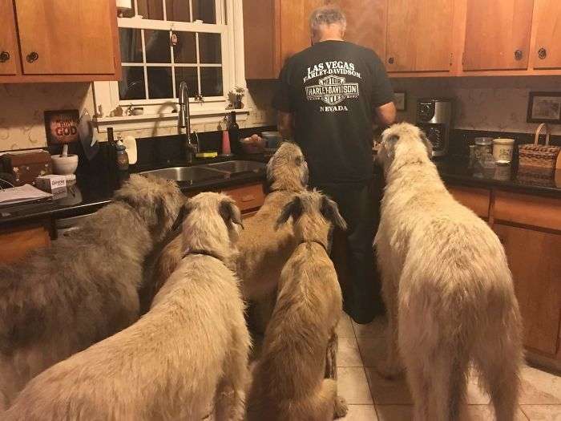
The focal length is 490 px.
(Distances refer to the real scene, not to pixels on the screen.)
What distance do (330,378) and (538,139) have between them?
213 cm

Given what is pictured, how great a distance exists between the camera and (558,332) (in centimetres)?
261

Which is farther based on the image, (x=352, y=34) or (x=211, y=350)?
(x=352, y=34)

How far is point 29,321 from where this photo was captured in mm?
1668

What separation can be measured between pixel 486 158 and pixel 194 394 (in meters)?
2.45

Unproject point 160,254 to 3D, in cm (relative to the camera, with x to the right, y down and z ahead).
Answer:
(-53, 20, 218)

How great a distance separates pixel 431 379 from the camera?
1.78 meters

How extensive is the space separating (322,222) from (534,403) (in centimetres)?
141

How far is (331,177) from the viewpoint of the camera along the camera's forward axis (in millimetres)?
2979

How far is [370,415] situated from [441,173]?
145 cm

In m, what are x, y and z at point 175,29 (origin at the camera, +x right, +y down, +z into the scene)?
(-0.77, -1.34, 3.64)

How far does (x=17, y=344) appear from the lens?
1.64 m

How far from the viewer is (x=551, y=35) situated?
2.70 metres

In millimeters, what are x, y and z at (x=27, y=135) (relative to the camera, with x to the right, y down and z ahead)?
(-1475, -435, 2871)

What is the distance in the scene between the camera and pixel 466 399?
1.74 metres

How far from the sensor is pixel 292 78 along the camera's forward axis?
9.87ft

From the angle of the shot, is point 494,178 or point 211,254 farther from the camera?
point 494,178

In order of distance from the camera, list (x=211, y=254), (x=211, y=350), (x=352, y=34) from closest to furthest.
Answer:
(x=211, y=350) < (x=211, y=254) < (x=352, y=34)

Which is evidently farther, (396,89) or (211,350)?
(396,89)

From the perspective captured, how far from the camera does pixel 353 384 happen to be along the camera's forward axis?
2.58 metres

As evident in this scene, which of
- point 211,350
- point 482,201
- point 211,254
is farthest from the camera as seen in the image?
point 482,201

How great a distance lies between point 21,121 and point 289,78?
1593 millimetres

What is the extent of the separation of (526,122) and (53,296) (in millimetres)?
3022
